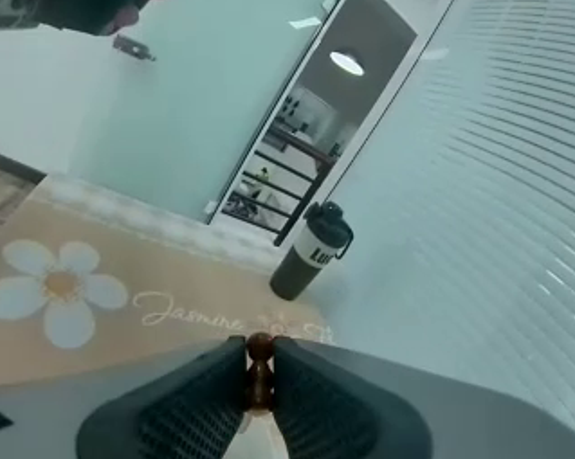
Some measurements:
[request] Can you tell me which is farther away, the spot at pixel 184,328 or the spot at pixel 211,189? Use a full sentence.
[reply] Between the spot at pixel 184,328 and the spot at pixel 211,189, the greater distance from the camera belongs to the spot at pixel 211,189.
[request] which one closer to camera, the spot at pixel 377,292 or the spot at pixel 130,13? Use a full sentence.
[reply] Between the spot at pixel 377,292 and the spot at pixel 130,13, the lens is nearest to the spot at pixel 130,13.
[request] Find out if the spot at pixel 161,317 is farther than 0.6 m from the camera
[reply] Nope
